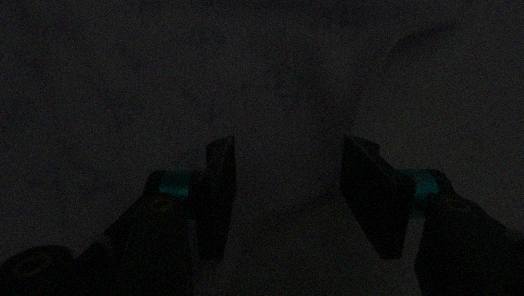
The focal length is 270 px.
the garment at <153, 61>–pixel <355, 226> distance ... 0.124 meters
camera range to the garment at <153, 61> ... 0.139 meters
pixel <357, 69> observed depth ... 0.122 meters
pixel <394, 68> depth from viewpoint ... 0.135 meters
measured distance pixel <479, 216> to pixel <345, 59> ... 0.089 meters
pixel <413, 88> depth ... 0.130 meters
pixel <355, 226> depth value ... 0.102 meters
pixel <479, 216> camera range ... 0.060 meters
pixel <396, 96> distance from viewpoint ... 0.128 meters
